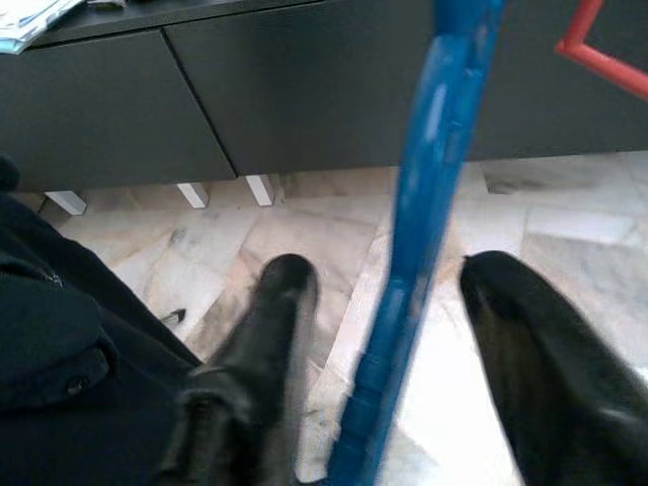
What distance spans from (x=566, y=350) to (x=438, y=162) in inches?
1.60

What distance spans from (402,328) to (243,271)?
952 mm

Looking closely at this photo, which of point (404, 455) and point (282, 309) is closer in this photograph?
point (282, 309)

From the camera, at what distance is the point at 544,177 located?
984 mm

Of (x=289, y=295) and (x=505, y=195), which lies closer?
(x=289, y=295)

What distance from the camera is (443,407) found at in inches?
29.61

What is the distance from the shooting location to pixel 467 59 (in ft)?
0.290

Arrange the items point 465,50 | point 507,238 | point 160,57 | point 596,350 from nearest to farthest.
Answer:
point 596,350 → point 465,50 → point 160,57 → point 507,238

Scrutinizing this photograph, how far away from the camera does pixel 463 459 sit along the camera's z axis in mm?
700

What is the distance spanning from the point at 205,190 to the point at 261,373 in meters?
1.168

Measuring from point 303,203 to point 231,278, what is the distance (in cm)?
27.4

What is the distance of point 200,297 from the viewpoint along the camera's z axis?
99.5 centimetres

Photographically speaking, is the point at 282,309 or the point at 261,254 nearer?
the point at 282,309

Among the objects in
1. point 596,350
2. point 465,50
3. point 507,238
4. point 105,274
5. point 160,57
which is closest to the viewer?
point 596,350

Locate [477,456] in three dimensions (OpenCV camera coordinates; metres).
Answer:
(0.260, 0.379, 0.699)

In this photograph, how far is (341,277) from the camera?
3.107 ft

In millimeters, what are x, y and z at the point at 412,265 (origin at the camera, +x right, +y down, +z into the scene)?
(18, 6, 86)

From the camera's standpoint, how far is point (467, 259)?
0.101m

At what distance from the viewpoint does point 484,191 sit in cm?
99.8

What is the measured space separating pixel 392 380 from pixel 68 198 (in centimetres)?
133.1

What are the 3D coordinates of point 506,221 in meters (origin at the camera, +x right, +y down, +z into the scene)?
(0.417, -0.035, 0.940)

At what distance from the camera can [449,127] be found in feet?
0.278

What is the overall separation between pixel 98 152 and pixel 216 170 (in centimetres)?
24.4
